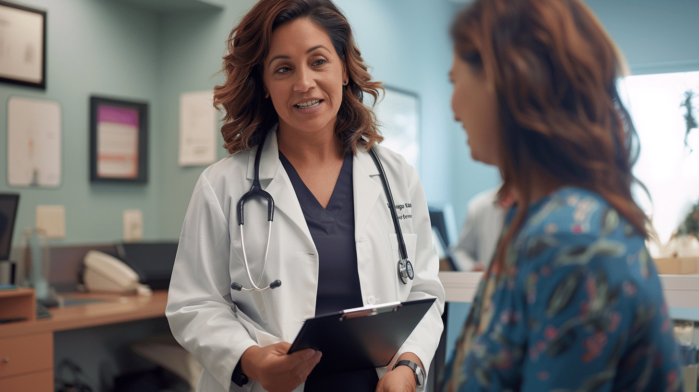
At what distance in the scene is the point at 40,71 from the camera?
2.71m

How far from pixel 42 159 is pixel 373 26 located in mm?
1806

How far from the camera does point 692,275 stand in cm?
165

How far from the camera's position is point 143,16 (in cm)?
313

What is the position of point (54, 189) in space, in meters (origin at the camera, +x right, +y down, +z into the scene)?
(-1.48, -0.03, 2.78)

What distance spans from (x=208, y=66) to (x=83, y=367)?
5.29 feet

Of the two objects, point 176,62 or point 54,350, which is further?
point 176,62

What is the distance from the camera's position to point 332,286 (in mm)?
1171

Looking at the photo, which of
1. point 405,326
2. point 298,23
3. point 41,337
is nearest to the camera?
point 405,326

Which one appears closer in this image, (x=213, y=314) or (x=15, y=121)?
(x=213, y=314)

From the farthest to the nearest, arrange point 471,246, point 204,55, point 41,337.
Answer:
point 204,55, point 471,246, point 41,337

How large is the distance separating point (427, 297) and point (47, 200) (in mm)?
2236

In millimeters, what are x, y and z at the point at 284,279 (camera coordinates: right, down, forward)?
(-133, 173, 1143)

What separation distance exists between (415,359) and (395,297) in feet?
0.45

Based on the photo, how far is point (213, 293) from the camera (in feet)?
3.77

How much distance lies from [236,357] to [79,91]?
2.33 m

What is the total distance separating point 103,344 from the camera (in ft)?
8.81

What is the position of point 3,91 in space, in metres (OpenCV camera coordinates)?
(-1.62, -0.49, 2.59)

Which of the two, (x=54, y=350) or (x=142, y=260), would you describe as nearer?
(x=54, y=350)

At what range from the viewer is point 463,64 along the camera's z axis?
596 mm

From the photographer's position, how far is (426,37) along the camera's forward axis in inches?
129

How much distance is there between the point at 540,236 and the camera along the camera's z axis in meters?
0.50

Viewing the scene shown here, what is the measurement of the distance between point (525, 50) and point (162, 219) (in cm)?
295
